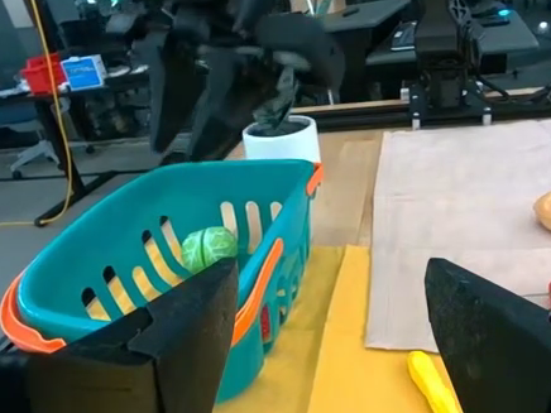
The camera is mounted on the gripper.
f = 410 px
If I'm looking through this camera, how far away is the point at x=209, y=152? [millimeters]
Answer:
roughly 295 mm
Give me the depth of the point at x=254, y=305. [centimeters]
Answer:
roughly 21.3 cm
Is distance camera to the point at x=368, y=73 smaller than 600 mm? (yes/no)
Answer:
no
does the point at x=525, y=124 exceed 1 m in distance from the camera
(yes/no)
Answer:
no
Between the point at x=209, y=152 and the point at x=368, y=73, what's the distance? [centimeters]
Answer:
roughly 74.8 cm
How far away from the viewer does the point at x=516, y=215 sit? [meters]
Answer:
roughly 0.387 m
